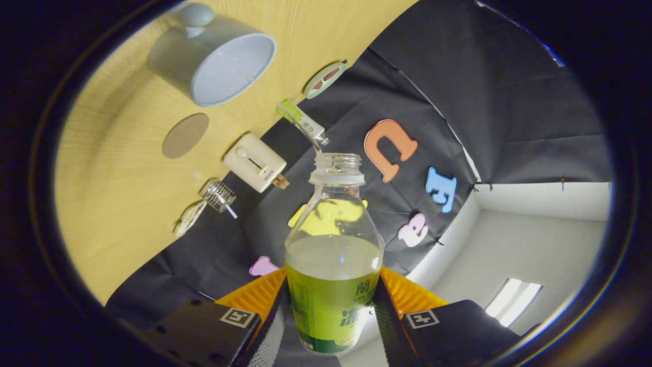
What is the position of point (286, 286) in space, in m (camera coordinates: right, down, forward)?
(-0.029, 0.080, 0.109)

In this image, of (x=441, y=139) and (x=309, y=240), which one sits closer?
(x=309, y=240)

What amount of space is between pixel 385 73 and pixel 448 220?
1.22 m

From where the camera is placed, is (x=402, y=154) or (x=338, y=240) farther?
(x=402, y=154)

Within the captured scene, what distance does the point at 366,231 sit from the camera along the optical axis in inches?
4.09

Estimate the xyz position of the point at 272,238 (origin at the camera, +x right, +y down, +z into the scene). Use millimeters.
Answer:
(-263, 304, 847)

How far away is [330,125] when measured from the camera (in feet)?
2.70

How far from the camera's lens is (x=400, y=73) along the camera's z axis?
837 mm

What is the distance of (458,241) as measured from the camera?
1282mm

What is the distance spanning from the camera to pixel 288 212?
849 millimetres

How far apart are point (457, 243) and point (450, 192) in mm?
635

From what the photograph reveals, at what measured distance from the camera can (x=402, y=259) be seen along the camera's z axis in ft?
3.64

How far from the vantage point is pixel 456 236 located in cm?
126.0

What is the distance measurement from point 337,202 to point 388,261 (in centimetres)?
119.4

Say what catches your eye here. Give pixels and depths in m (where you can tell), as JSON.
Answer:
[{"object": "wooden table", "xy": [114, 211]}, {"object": "small metal strainer", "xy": [217, 195], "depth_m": 0.529}, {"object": "clear plastic bottle", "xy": [333, 251]}, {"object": "round brown coaster", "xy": [185, 135]}, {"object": "round patterned disc", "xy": [325, 79]}, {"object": "green-white tube", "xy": [301, 119], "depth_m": 0.552}]

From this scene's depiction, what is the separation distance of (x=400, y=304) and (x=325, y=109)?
0.86 metres

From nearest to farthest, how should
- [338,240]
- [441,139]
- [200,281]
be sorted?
[338,240], [200,281], [441,139]

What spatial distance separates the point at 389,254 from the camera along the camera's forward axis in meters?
1.07
